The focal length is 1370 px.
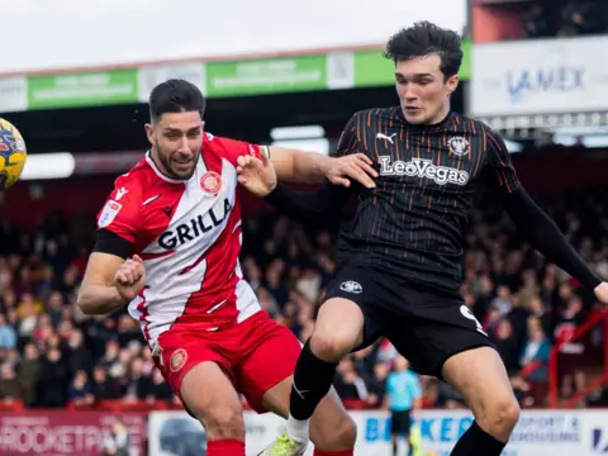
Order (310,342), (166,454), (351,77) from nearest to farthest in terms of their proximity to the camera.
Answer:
(310,342) → (166,454) → (351,77)

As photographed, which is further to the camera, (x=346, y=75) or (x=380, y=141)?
(x=346, y=75)

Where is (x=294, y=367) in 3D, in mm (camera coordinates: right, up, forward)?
(-50, -743, 7247)

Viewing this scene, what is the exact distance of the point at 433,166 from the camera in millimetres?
6944

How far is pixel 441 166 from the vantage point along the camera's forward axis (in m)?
6.94

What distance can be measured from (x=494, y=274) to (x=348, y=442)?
1236cm

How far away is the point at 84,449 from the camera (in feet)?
56.6

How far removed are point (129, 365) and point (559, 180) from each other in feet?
28.1

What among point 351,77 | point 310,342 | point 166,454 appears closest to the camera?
point 310,342

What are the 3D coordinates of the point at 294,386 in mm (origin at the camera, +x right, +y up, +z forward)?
(-48, -809, 6954)

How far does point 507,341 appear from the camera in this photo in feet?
56.8

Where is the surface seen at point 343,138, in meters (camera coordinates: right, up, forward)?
(0.21, 0.47, 7.26)

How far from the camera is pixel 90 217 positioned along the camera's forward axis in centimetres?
2591

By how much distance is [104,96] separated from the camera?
2145 cm

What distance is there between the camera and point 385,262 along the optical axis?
6.91 meters

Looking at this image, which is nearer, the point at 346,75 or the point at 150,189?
the point at 150,189

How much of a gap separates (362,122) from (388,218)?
0.55 meters

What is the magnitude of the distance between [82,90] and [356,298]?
1545 centimetres

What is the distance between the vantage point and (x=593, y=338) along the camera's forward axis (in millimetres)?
18333

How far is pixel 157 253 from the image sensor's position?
24.0 feet

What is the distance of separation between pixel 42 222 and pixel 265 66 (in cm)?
744

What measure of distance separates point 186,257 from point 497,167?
1720 mm

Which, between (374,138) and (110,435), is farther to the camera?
(110,435)
